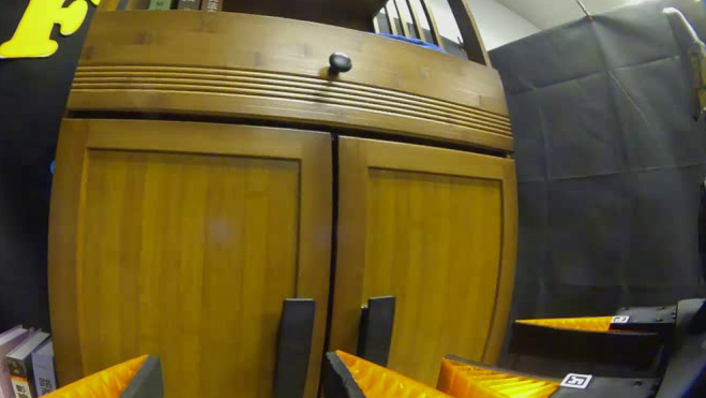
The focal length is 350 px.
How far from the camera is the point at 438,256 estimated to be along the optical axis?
1.320 ft

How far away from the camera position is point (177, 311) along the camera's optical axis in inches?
11.00

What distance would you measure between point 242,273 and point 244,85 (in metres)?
0.217

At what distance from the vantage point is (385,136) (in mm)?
394

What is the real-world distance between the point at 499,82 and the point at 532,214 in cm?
85.8

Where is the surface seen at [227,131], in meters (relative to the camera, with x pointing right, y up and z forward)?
(-0.119, 0.076, 0.311)

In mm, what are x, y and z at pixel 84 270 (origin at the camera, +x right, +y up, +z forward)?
(-245, -81, 241)

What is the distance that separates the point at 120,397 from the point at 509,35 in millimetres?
2423

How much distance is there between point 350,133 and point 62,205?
313mm

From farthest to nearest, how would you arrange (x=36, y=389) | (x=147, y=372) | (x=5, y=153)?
(x=5, y=153)
(x=36, y=389)
(x=147, y=372)

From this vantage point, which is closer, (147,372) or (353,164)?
(147,372)

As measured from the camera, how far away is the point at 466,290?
419 mm

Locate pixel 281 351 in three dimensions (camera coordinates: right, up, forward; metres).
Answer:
(-0.057, -0.162, 0.288)

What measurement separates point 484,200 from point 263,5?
2.560 ft

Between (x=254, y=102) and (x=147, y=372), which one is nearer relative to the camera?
(x=147, y=372)

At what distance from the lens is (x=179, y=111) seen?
0.956 feet

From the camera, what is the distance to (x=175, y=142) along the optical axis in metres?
0.288

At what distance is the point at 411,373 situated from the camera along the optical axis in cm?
38.4

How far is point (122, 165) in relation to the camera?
10.47 inches

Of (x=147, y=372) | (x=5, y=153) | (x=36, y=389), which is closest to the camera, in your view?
(x=147, y=372)

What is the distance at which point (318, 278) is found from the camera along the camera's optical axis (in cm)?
33.9

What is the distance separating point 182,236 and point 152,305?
0.274 ft

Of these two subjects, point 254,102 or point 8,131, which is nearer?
point 254,102
